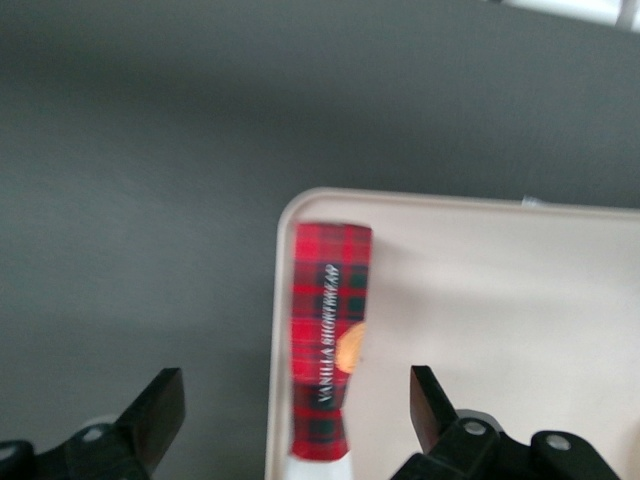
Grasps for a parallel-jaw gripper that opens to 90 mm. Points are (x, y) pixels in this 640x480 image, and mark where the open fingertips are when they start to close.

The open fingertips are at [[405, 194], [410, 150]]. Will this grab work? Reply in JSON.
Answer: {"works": false, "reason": "misses"}

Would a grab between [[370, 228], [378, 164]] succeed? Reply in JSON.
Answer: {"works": true}

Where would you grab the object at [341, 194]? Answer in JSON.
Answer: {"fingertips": [[375, 215], [377, 178]]}

